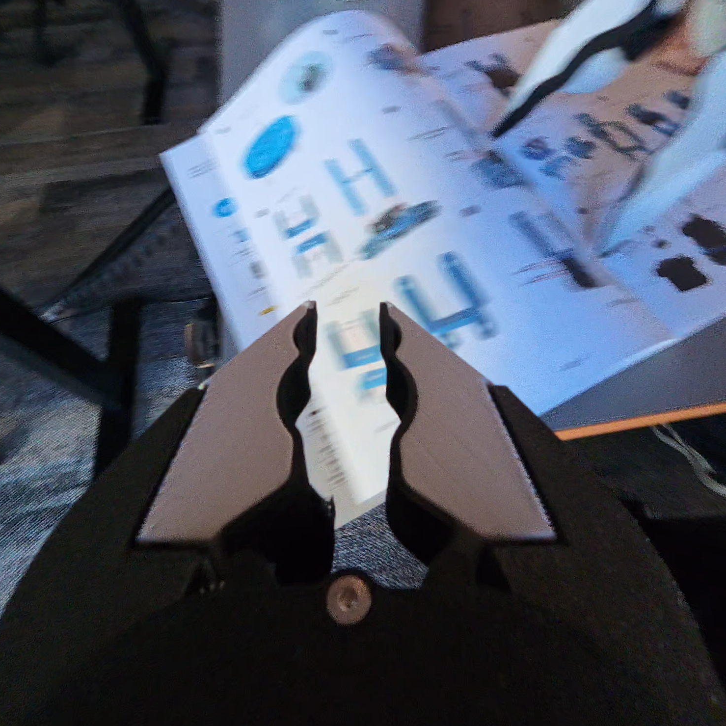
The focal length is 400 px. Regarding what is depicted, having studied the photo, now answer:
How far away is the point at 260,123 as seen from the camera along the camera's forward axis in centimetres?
26.0

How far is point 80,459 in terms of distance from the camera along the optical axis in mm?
921

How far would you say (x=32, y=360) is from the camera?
0.695 m

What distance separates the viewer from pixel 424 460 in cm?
7.7

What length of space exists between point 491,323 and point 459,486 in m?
0.123

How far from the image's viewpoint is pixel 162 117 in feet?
4.699

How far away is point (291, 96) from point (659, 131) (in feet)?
0.869

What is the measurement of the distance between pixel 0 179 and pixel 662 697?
1.920m

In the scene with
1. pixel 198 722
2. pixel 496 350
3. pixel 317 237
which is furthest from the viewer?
pixel 317 237

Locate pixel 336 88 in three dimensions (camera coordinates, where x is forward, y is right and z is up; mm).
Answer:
(240, -17, 173)

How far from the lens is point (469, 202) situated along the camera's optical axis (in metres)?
0.199

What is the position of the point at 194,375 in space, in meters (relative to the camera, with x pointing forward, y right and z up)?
(1.013, -0.436, -0.029)

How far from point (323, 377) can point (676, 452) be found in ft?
3.584

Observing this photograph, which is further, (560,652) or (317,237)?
(317,237)

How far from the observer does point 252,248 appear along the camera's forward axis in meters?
0.238

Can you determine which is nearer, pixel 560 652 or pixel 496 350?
pixel 560 652

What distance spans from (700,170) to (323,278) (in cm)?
18.3

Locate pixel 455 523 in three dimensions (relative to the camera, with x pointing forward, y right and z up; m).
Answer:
(0.067, 0.015, -0.026)

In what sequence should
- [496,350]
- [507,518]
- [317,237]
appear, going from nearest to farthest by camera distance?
[507,518]
[496,350]
[317,237]

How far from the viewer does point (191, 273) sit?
1.131m

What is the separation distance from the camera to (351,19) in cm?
25.4

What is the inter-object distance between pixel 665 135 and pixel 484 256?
0.215 metres

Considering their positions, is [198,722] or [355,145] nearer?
[198,722]
